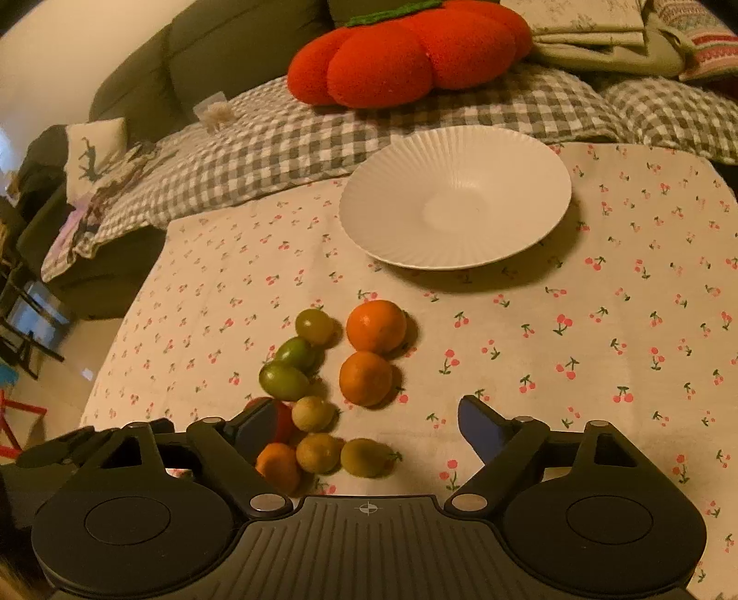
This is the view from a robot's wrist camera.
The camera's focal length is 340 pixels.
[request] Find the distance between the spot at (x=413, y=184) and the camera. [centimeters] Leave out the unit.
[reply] 33.3
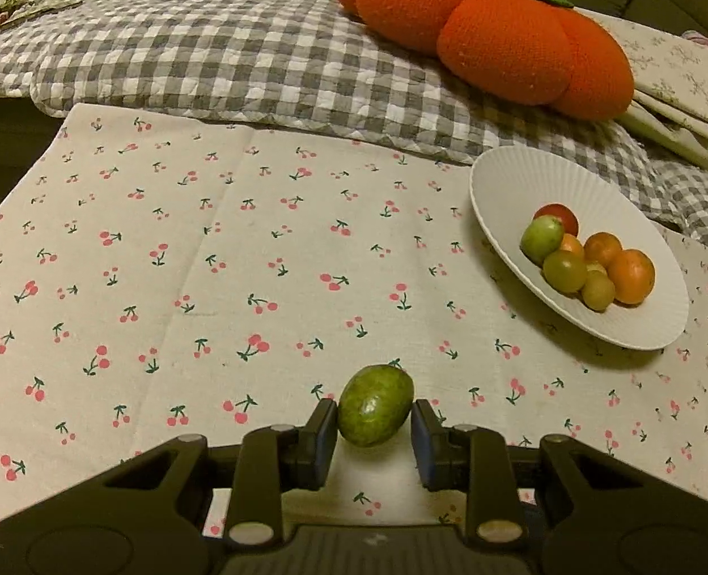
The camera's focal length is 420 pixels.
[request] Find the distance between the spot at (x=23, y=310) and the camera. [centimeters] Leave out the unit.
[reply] 19.6
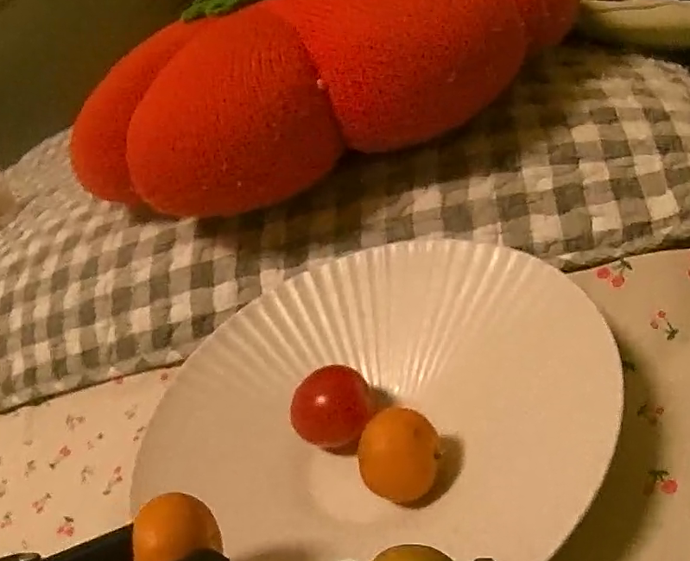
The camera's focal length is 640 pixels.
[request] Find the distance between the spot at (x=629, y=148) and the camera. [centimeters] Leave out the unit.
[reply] 32.7
